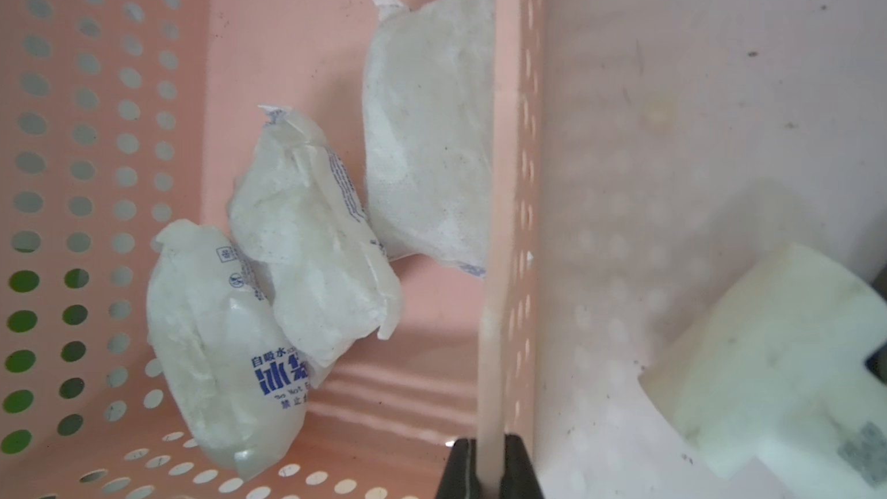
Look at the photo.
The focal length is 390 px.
- To grab the pink perforated basket near (160,13), do I steer left or right?
= left
- How far forward must the end effector still travel before its fingertips draw even with the pink perforated basket near (160,13) (cm)? Just the number.
= 16.1
